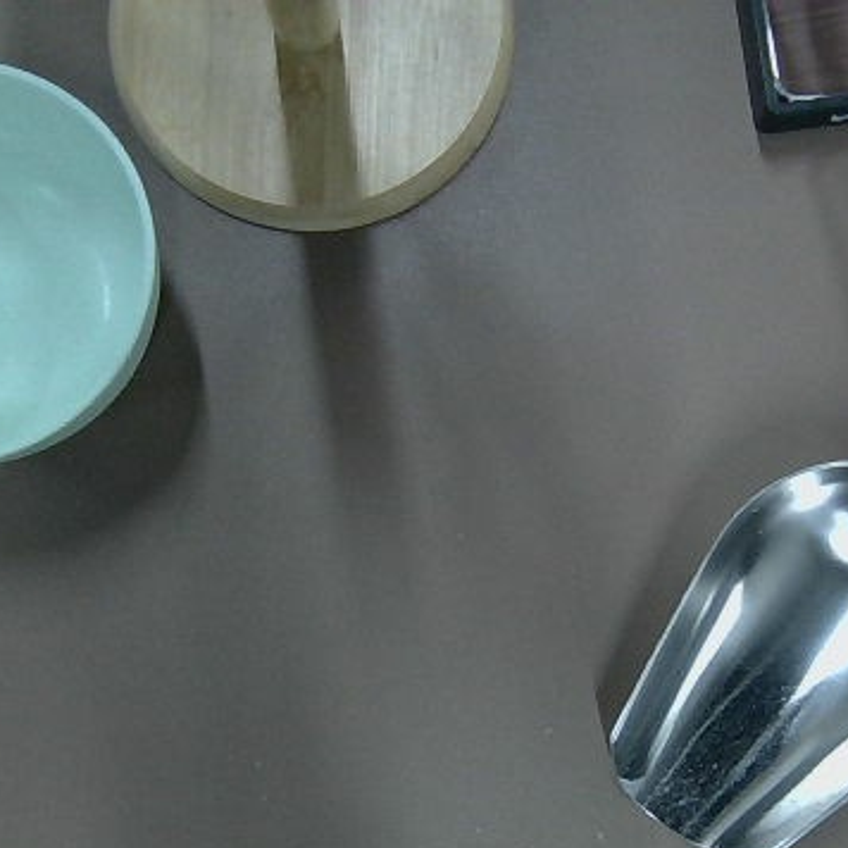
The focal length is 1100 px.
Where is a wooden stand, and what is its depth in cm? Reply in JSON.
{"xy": [301, 113], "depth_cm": 40.3}
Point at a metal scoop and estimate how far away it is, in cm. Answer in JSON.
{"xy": [832, 632], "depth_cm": 37.9}
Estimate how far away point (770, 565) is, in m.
0.377
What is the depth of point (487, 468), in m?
0.406
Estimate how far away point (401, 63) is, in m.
0.405
